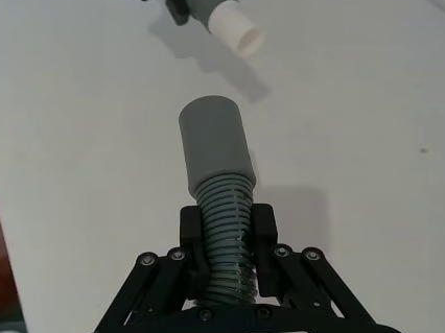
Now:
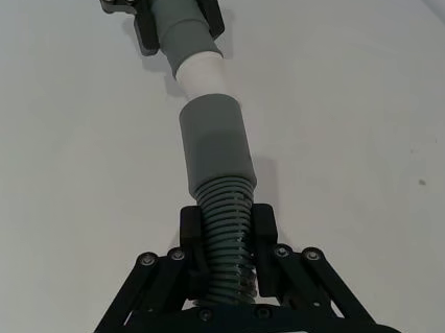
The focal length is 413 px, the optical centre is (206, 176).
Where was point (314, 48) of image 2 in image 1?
[305, 46]
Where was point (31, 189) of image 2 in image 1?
[62, 203]
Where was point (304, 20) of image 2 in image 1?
[293, 23]
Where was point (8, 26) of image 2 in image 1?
[33, 70]
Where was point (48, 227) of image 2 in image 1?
[78, 233]
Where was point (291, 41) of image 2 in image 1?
[283, 43]
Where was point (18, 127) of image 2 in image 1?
[47, 153]
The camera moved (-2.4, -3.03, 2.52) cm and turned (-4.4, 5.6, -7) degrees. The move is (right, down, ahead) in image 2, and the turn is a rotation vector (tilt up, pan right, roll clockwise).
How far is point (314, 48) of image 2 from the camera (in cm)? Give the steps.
Match in image 1: (305, 46)
Lens distortion: small
Without the rotation = (305, 46) rotated by (4.4, -5.6, 7) degrees = (282, 24)
Shift in x = 282 − 314 = -32 px
Pixels from centre = 282 − 206 = 76 px
Depth = (focal length × move right − pixels from centre × move ahead) ÷ shift = (413 × (-2.4) − 76 × 2.52) ÷ (-32) = (-991.2 − 191.52) ÷ (-32) = -1182.72 ÷ (-32) = 37.0 cm
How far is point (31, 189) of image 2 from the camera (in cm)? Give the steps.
Match in image 1: (62, 203)
Lens distortion: small
Without the rotation = (62, 203) rotated by (4.4, -5.6, 7) degrees = (15, 151)
Shift in y = 151 − 189 = -38 px
Pixels from centre = 151 − 176 = -25 px
Depth = (focal length × move down − pixels from centre × move ahead) ÷ shift = (413 × (-3.03) − (-25) × 2.52) ÷ (-38) = (-1251.39 − (-63)) ÷ (-38) = -1188.39 ÷ (-38) = 31.3 cm
